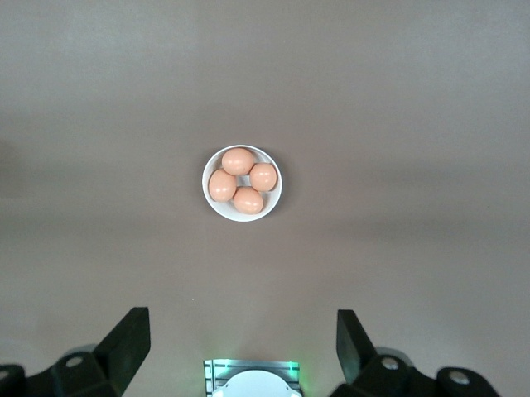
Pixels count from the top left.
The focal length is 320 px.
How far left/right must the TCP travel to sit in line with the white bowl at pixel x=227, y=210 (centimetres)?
From here, 4.8cm left.
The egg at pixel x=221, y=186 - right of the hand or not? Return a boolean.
false
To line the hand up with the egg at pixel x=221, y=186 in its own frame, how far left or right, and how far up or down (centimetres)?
It's 5.4cm left and 4.3cm up in the gripper's frame.
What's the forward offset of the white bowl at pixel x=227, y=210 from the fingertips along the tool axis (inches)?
I'd say 13.3in.
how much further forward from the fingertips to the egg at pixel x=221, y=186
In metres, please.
The egg at pixel x=221, y=186 is 0.319m ahead.
